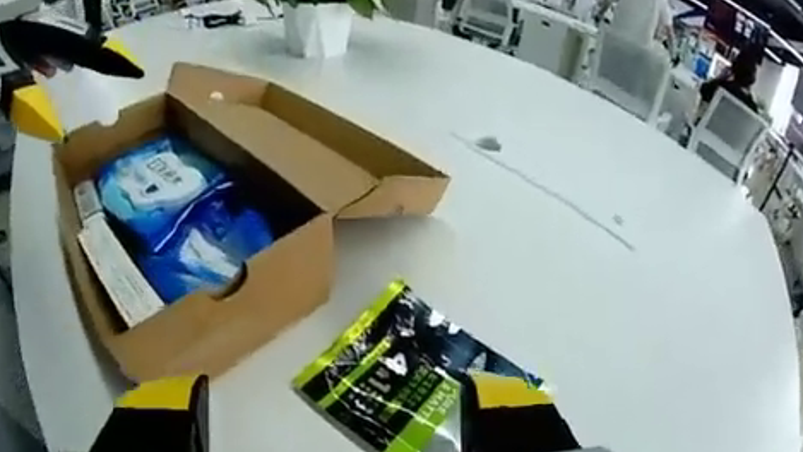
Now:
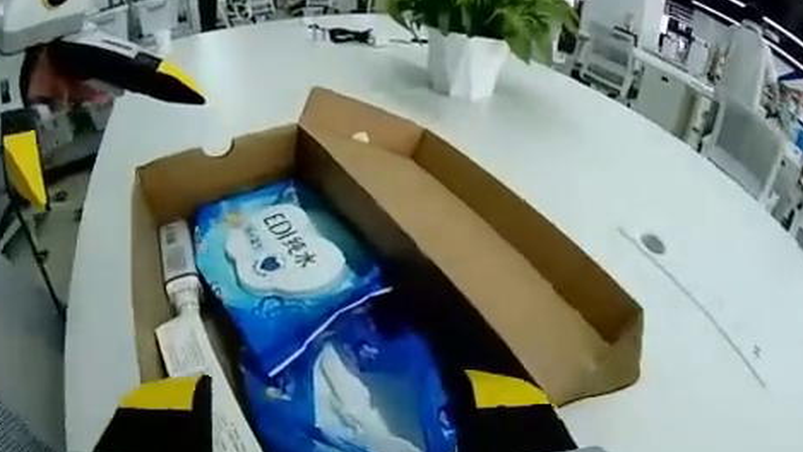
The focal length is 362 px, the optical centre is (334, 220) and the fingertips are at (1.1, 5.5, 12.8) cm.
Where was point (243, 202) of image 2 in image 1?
[132, 158]
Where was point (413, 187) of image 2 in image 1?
[255, 124]
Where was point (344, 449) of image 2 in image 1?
[202, 275]
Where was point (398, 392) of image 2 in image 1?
[240, 242]
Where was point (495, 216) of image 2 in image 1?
[326, 136]
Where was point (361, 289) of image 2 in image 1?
[210, 186]
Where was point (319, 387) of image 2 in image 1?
[187, 250]
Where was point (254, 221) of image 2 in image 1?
[140, 168]
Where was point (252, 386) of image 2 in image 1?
[143, 259]
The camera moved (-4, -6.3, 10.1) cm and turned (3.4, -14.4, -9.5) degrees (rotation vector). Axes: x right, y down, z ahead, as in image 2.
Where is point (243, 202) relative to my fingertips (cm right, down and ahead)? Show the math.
Match in image 1: (132, 158)
Lens distortion: too large to triangulate
Depth by eye ≈ 32.2 cm
Right of the camera = (x - centre x) × depth / focal length = (243 - 334) × 32.2 / 362 = -8.1 cm
Down from the camera = (y - centre y) × depth / focal length = (202 - 220) × 32.2 / 362 = -1.6 cm
Offset = (right, down, depth) - fingertips = (-8.1, -1.6, 32.2) - (1.1, 5.5, 12.8) = (-9.2, -7.1, 19.4) cm
Is that point where the fingertips would close? no
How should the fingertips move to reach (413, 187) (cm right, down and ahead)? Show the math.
Match in image 1: (255, 124)
Lens distortion: too large to triangulate
Depth by eye ≈ 30.9 cm
Right of the camera ≈ 6.9 cm
Down from the camera ≈ -2.9 cm
Offset = (right, down, depth) - fingertips = (6.9, -2.9, 30.9) - (1.1, 5.5, 12.8) = (5.8, -8.4, 18.1) cm
Is that point where the fingertips would close? no
